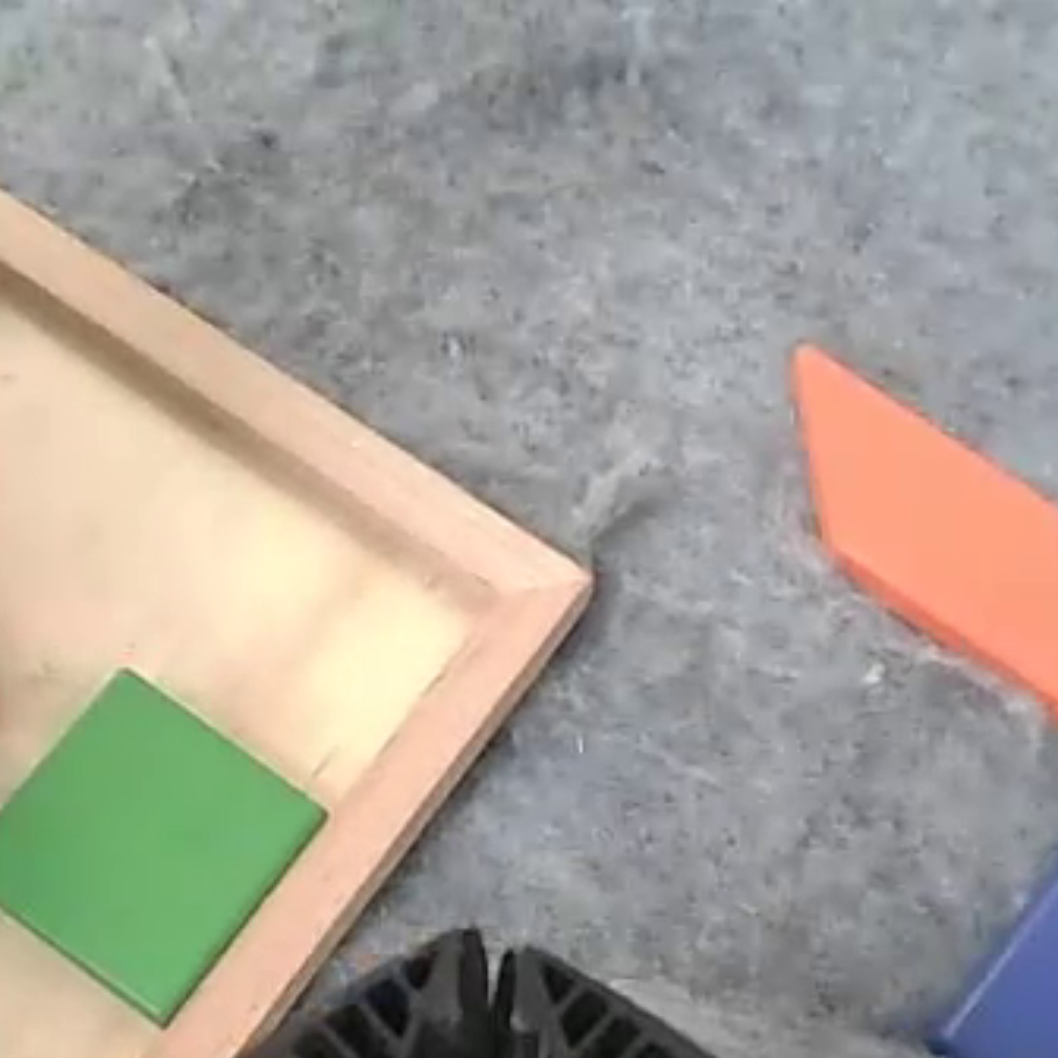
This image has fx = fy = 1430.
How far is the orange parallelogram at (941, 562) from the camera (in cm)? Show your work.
Physical size ≈ 2.7 cm
Endpoints: (904, 619), (1003, 469)
Apparent size = √((1003 − 904)² + (619 − 469)²) = 180 px
Depth = focal length × physical size / apparent size = 1430 × 2.7 / 180 = 21.5 cm
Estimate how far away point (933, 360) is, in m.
0.23
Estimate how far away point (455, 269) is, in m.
0.23
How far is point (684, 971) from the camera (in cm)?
19.7
